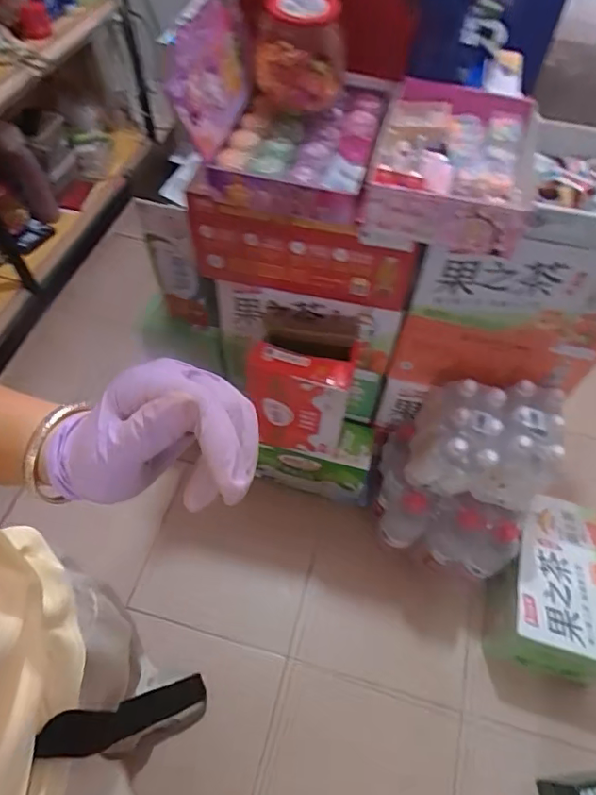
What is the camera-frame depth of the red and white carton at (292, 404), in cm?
115.5
